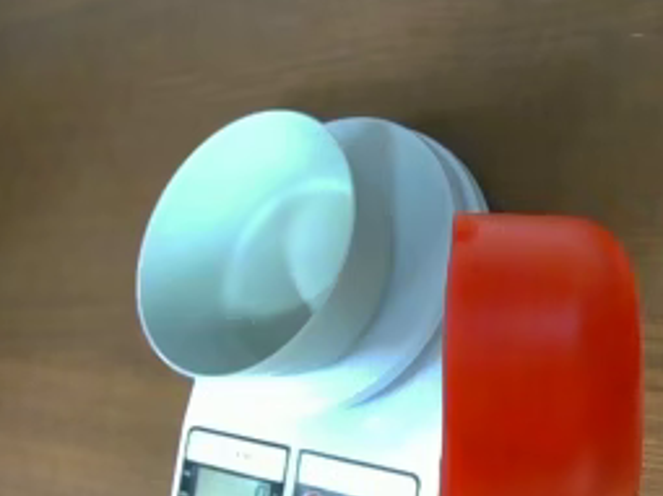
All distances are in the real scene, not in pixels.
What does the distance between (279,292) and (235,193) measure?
5.2cm

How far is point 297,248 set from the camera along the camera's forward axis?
40.8cm

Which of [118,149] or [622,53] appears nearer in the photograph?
[622,53]

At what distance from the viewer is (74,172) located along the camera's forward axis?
622mm

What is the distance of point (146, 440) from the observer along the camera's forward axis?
0.487 meters

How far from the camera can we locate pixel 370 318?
0.361 meters

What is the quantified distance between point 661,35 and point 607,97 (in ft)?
0.122

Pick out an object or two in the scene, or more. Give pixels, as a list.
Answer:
- orange-red plastic measuring scoop (539, 388)

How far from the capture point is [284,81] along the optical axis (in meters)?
0.523

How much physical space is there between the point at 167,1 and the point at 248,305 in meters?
0.303

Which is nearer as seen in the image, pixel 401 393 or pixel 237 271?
pixel 401 393

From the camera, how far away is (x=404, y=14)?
48.3 cm

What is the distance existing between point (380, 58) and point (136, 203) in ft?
0.625

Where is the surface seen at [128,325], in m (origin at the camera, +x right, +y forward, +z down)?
(-0.120, 0.531, 0.048)

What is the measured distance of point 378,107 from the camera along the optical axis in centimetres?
46.9

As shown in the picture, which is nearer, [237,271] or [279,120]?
[279,120]

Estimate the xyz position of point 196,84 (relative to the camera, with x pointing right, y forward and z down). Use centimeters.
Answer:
(-8.4, 57.5, -10.4)

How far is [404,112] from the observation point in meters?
0.455
